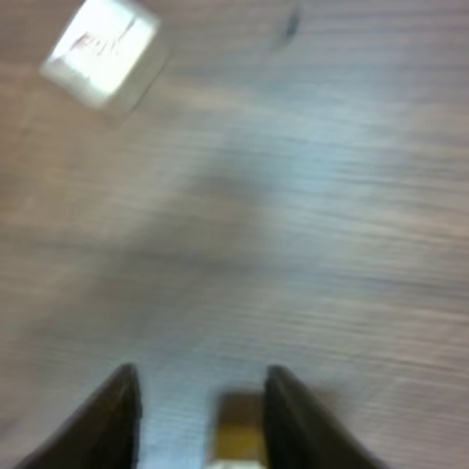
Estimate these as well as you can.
To point right at the yellowish block at (239, 424), I need to shift 2 cm right and 9 cm down.
The forward offset of the yellowish block at (239, 424) from the gripper's fingertips along the gripper's axis is 7 cm.
